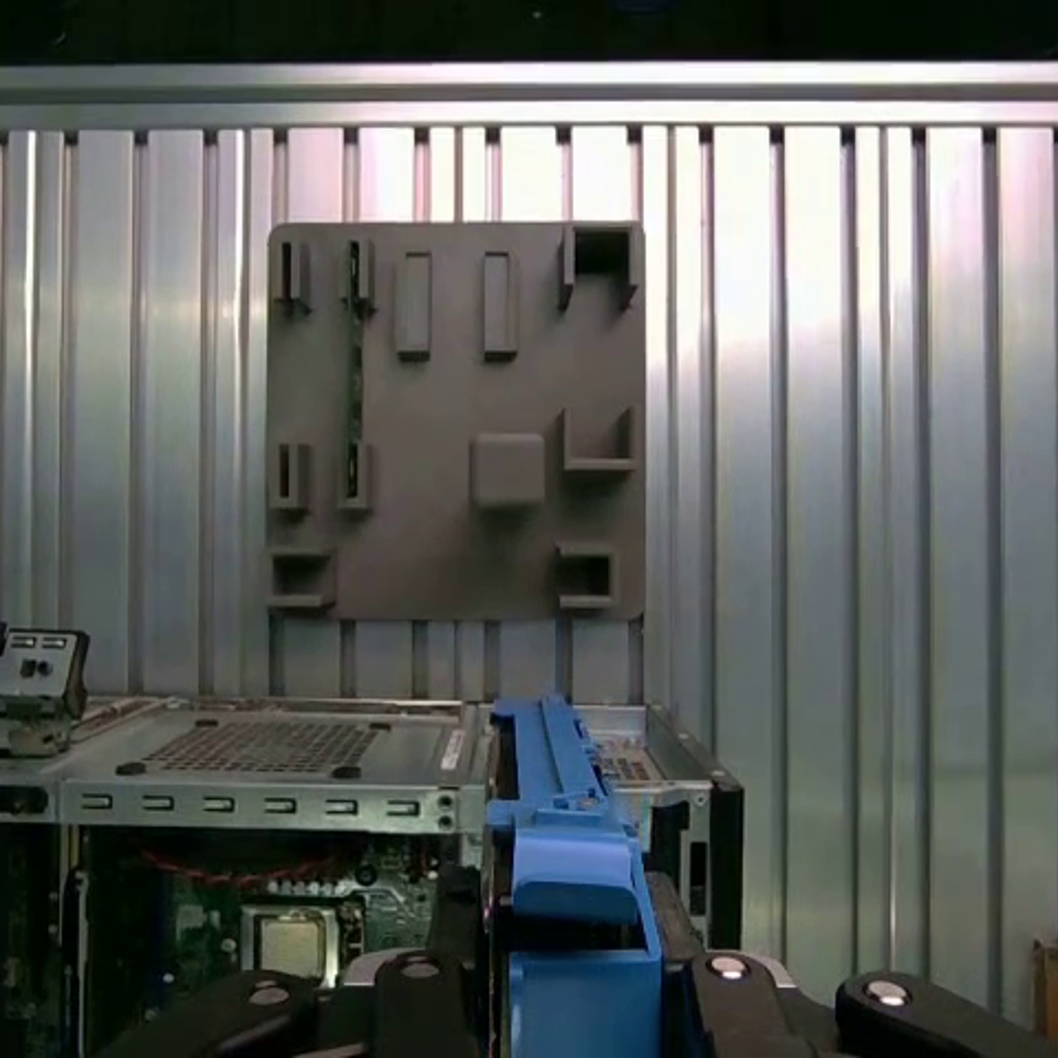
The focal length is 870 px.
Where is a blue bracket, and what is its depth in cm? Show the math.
Pixel: (578, 1003)
Opposite edges: (511, 885), (643, 872)
Apparent size = √((643 − 511)² + (885 − 872)²) = 133 px
Real size ≈ 1.9 cm
Distance from the camera = focal length × real size / apparent size = 870 × 1.9 / 133 = 12.4 cm
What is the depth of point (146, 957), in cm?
44.6
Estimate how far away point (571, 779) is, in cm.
15.8
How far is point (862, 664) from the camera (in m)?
0.480
